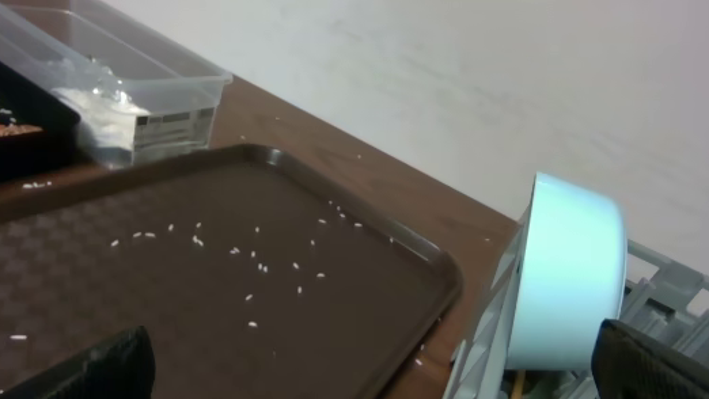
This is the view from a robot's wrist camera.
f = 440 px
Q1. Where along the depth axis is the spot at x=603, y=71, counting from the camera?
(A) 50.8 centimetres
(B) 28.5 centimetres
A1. A

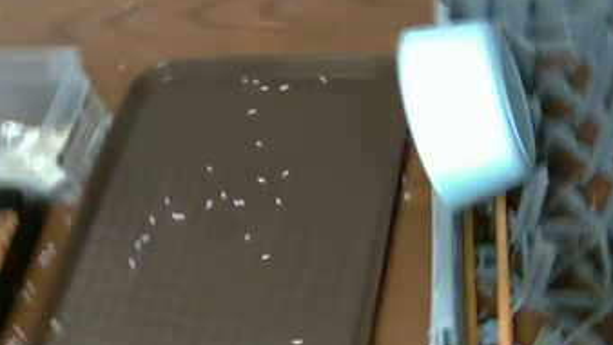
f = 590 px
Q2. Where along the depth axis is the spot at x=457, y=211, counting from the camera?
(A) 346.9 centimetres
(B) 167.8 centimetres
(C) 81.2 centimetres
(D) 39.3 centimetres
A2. D

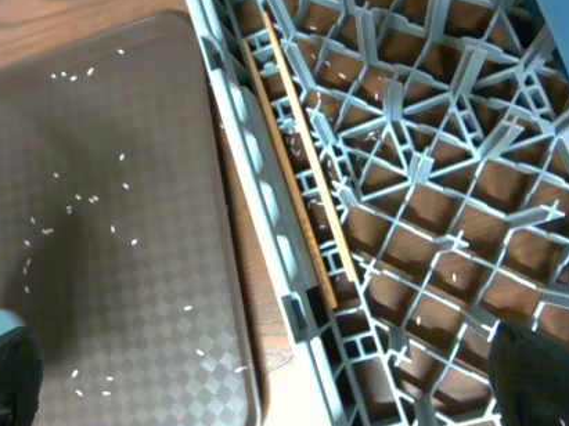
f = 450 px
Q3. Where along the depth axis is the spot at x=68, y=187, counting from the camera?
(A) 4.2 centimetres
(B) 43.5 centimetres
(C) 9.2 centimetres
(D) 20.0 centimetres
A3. B

